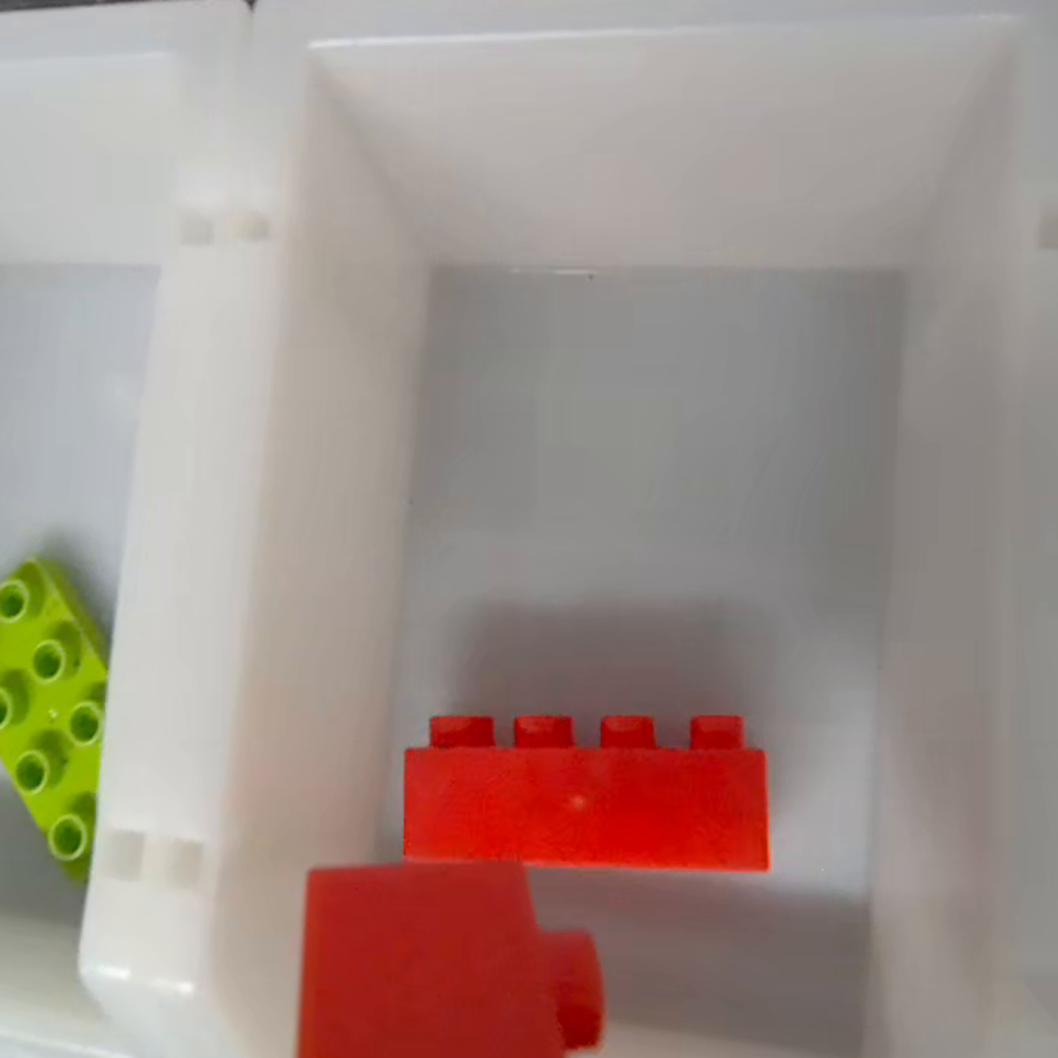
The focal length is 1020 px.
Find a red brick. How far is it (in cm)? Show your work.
Position in the image: (586, 799)
Edges: (406, 795), (767, 795)
Size in the image = 767 - 406 = 361 px
True size: about 6.2 cm
Depth = focal length * true size / size in the image = 1020 * 6.2 / 361 = 17.5 cm
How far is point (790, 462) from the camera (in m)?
0.204
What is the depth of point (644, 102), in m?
0.157
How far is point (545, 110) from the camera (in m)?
0.162
